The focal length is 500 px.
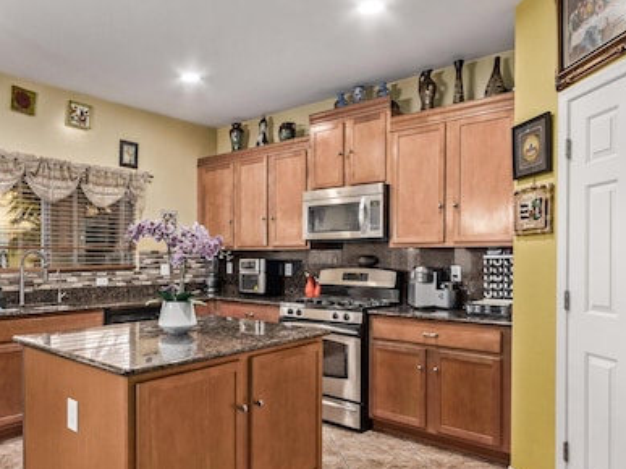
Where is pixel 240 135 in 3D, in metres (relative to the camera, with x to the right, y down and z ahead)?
(-0.80, -1.06, 5.29)

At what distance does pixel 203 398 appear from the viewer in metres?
1.91

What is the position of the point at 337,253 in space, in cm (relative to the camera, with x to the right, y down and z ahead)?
(20, 18, 468)

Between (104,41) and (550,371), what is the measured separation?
10.8 ft

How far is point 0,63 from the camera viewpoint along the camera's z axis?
3.43 metres

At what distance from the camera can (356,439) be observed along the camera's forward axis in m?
3.57

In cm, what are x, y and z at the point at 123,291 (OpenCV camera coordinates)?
(-179, 54, 444)

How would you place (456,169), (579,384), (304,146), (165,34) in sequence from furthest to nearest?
(304,146)
(456,169)
(165,34)
(579,384)

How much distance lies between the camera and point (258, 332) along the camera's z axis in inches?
96.2

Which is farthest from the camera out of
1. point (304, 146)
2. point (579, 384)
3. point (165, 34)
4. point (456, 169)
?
point (304, 146)

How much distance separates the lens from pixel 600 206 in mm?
2460

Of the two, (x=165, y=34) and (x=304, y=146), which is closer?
(x=165, y=34)

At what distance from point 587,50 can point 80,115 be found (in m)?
3.67

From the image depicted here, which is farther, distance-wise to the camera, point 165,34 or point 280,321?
point 280,321

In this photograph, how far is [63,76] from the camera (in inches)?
148

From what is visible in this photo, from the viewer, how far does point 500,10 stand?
3180 mm

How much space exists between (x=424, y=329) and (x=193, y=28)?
8.17 ft

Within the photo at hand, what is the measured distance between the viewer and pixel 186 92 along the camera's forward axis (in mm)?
4306

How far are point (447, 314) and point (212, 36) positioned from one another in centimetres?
245

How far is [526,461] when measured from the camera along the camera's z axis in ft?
9.60

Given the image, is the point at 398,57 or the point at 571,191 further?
the point at 398,57

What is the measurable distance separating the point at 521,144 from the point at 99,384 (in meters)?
2.55

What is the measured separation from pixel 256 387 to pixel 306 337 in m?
0.40
